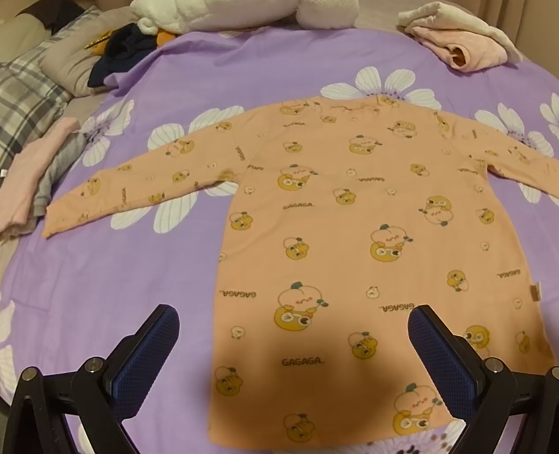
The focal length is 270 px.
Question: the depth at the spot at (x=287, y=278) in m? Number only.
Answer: 0.258

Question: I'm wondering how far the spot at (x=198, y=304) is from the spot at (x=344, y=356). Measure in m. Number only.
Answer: 0.147

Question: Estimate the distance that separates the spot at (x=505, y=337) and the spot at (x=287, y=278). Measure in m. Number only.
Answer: 0.242

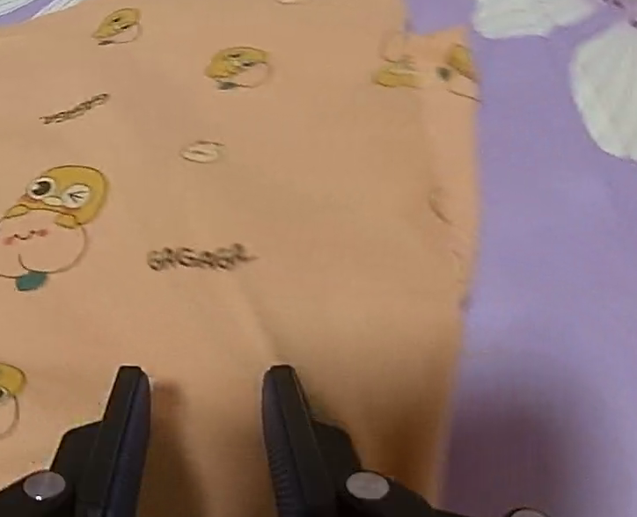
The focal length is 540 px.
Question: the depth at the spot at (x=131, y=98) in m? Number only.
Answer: 0.188

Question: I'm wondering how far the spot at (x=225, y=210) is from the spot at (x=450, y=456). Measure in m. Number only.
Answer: 0.092

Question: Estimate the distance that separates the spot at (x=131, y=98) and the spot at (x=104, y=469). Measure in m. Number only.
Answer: 0.150

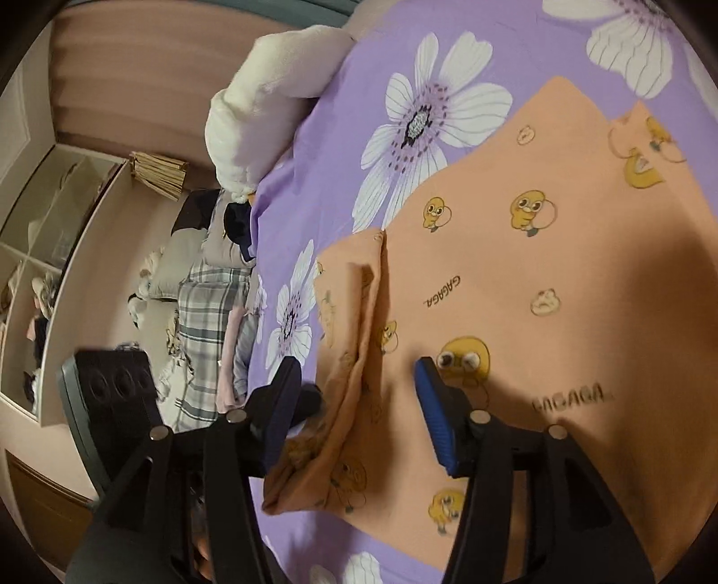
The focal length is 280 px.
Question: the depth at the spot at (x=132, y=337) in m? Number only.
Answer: 1.181

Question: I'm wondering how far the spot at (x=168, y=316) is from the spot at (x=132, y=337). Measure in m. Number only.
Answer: 0.385

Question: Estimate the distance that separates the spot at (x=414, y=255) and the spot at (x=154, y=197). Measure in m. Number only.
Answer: 1.982

